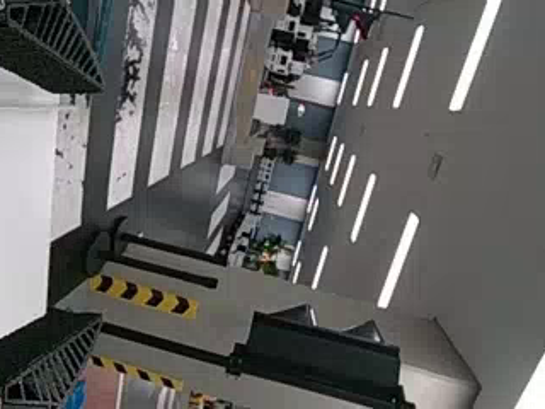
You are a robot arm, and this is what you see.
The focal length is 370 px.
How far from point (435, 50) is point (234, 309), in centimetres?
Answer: 444.7 cm.
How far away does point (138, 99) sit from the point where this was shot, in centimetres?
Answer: 259.7 cm.
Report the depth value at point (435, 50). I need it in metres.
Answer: 5.072 m.
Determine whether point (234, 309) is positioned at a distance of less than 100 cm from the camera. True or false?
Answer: False.
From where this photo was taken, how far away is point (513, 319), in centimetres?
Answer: 233.6 cm.
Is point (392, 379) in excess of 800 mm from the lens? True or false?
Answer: True.
